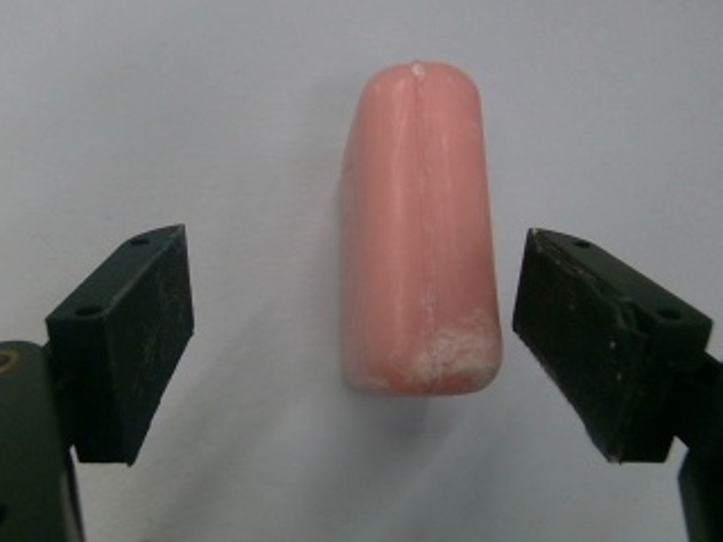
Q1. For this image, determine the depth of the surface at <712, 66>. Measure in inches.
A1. The camera is 7.8 inches from the surface at <712, 66>.

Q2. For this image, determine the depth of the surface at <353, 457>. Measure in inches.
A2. The camera is 5.6 inches from the surface at <353, 457>.

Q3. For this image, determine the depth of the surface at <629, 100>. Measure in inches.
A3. The camera is 7.4 inches from the surface at <629, 100>.

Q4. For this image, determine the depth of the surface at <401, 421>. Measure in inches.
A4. The camera is 5.8 inches from the surface at <401, 421>.

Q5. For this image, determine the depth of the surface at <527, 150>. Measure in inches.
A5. The camera is 7.0 inches from the surface at <527, 150>.

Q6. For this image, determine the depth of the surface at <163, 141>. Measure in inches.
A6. The camera is 6.3 inches from the surface at <163, 141>.

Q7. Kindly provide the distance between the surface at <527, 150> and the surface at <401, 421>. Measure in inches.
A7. I get 4.1 inches.

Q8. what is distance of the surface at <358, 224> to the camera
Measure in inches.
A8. 4.6 inches.

